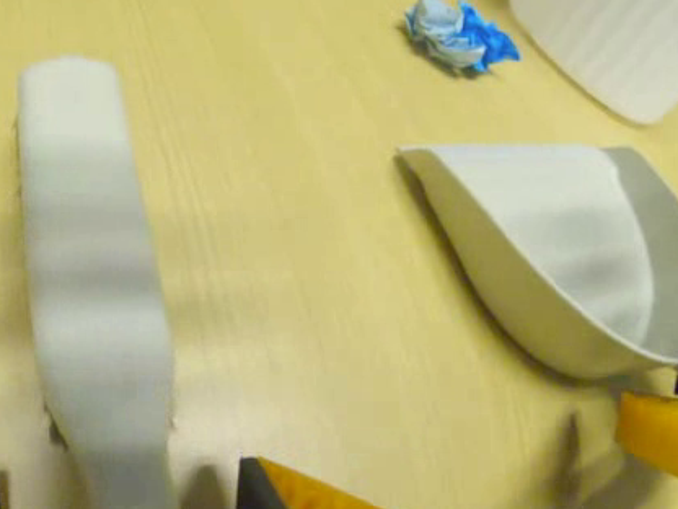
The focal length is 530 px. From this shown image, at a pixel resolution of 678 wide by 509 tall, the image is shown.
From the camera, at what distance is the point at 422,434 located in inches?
8.18

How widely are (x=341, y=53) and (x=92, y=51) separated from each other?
0.154 meters

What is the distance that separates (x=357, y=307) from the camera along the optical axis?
8.78 inches

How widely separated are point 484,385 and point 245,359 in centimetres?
11.6

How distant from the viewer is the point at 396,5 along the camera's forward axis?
373mm

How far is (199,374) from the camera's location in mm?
181

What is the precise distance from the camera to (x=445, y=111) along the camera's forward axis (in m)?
0.319

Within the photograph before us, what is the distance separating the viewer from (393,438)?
0.202 meters

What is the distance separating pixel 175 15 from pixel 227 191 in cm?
14.8

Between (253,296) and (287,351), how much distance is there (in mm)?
29

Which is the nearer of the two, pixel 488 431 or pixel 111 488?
pixel 111 488

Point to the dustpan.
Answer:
(571, 258)

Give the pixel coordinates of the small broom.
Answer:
(98, 296)

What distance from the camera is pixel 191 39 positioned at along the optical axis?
0.268 meters

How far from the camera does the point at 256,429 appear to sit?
181 millimetres

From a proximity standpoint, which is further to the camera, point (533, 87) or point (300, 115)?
point (533, 87)

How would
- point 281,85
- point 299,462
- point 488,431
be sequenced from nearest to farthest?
point 299,462 < point 488,431 < point 281,85

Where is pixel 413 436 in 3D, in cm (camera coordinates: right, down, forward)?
(3.7, 8.2, 20.6)

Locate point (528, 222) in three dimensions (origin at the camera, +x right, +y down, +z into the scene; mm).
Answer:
(115, -19, 296)
